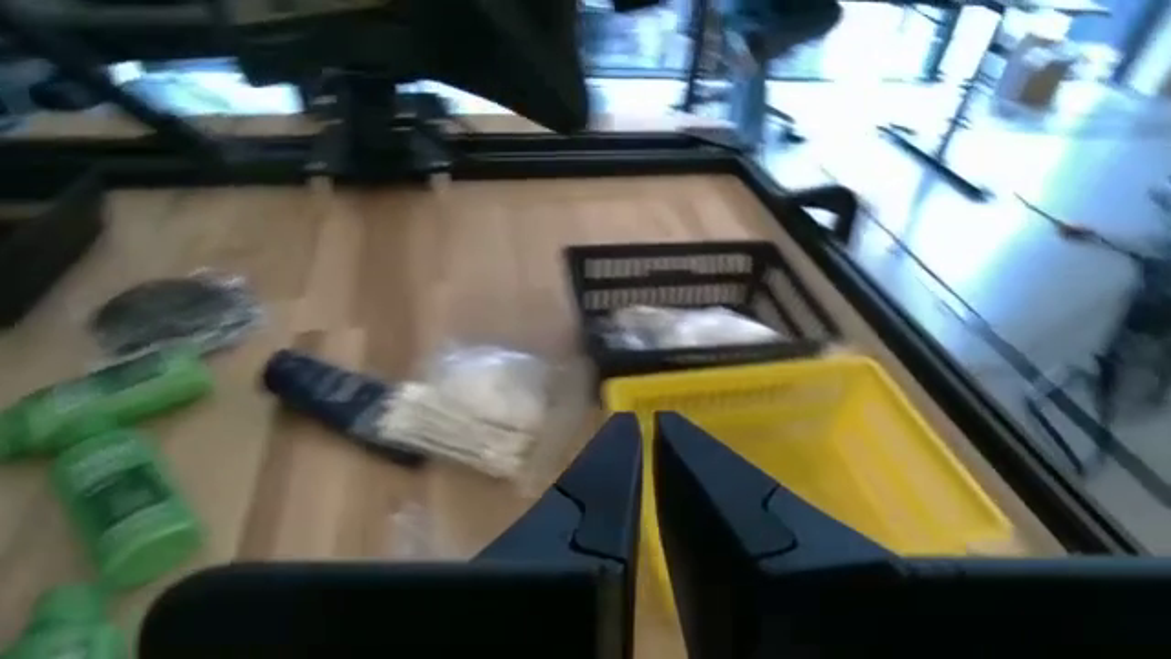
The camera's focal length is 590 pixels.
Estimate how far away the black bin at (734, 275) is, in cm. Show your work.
Physical size ≈ 15.3 cm
Opposite edges: (581, 313), (806, 289)
Size in pixels = √((806 - 581)² + (313 - 289)²) = 226 px
Distance from the camera = focal length · physical size / size in pixels = 590 · 15.3 / 226 = 39.9 cm
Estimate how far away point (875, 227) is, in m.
2.39
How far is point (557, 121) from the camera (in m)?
0.19
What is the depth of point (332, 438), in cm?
32.3
